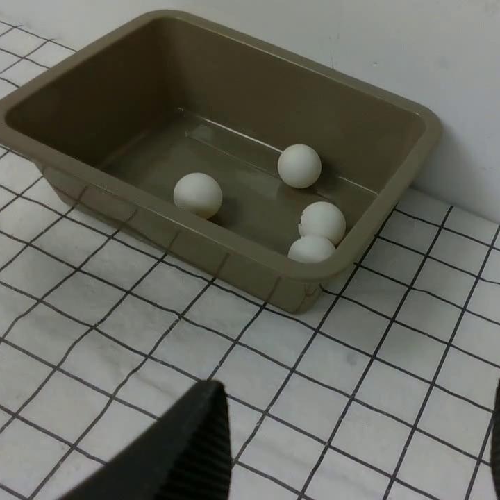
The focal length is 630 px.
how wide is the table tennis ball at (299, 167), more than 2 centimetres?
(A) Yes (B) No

A

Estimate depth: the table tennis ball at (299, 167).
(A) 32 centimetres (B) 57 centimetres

B

